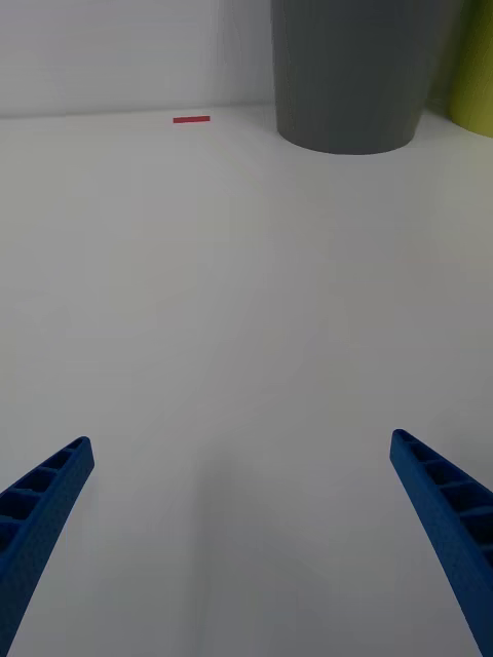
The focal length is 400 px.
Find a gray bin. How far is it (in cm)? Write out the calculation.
Position in the image: (354, 72)
Endpoints: (274, 77), (434, 77)
Size in pixels = 434 - 274 = 160 px
Physical size ~ 15.7 cm
Distance from the camera = focal length * physical size / size in pixels = 400 * 15.7 / 160 = 39.2 cm
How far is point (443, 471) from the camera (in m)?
0.116
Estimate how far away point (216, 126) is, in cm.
47.5
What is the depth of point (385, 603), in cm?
14.4
